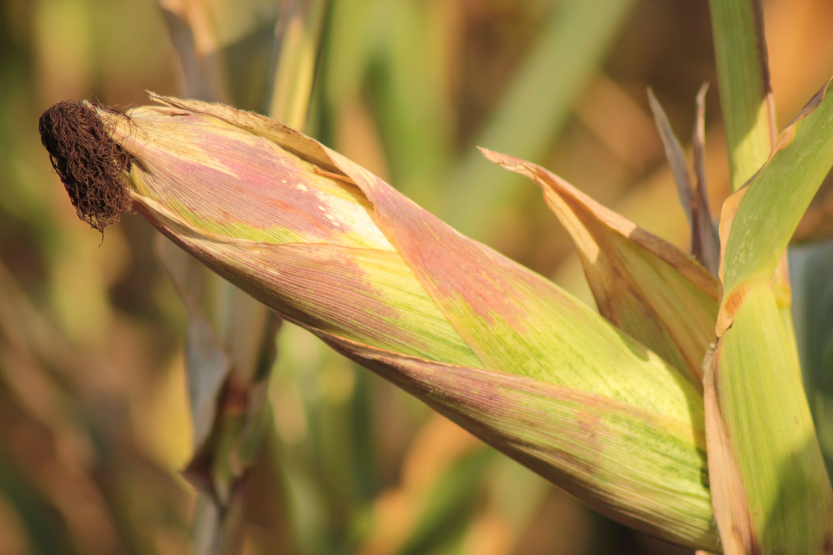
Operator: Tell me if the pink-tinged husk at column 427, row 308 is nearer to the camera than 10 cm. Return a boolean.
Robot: False
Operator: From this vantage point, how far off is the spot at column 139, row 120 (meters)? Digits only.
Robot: 0.262
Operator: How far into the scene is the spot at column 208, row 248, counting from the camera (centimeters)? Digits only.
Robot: 25.6
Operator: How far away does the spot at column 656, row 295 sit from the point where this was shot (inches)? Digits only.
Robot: 11.7
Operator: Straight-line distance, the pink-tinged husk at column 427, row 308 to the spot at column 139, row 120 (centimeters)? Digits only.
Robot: 9.8
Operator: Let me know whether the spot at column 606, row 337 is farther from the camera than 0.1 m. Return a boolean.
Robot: True
